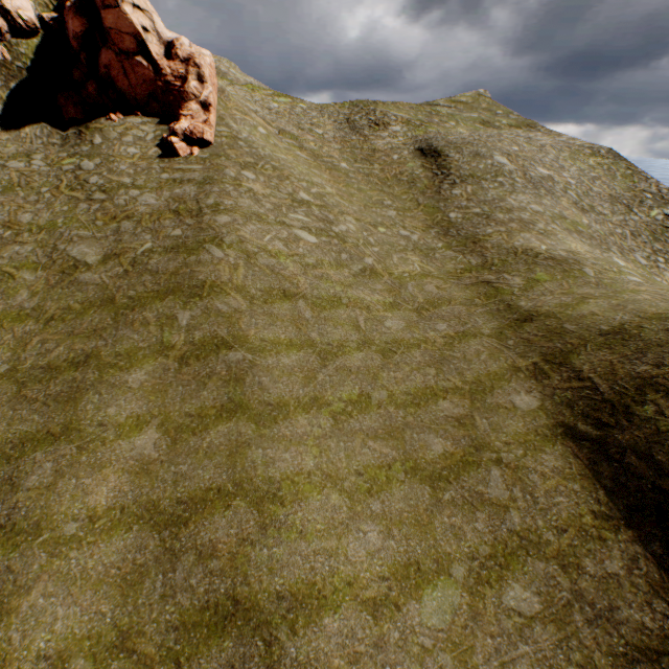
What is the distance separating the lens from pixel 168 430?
1241 cm

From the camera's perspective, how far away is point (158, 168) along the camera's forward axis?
866 inches

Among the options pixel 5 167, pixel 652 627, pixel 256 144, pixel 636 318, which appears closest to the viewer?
pixel 652 627

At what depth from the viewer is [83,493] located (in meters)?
10.8

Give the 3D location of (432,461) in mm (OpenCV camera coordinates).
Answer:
(3707, 4817, 12688)

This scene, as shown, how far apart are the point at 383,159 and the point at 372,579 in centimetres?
3573

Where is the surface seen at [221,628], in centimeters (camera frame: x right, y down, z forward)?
(-305, 792, 900)

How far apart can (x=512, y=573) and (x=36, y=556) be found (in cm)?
1420

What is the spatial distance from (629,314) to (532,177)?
880 inches

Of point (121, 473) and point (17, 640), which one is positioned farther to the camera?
point (121, 473)

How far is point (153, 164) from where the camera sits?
2225cm

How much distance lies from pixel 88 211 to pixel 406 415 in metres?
20.8

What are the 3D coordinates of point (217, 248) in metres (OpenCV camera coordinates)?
(-6.16, -4.56, 17.69)

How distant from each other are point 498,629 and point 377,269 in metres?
17.3

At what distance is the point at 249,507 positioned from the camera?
10742 millimetres

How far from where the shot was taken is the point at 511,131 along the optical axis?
47.2 m

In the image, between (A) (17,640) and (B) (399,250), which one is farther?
(B) (399,250)

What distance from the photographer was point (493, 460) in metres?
12.6

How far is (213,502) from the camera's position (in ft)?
35.6

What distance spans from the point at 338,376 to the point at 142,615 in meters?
9.76

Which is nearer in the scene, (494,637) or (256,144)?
(494,637)

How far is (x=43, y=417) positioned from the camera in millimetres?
12398

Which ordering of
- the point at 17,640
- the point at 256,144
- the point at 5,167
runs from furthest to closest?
the point at 256,144 → the point at 5,167 → the point at 17,640
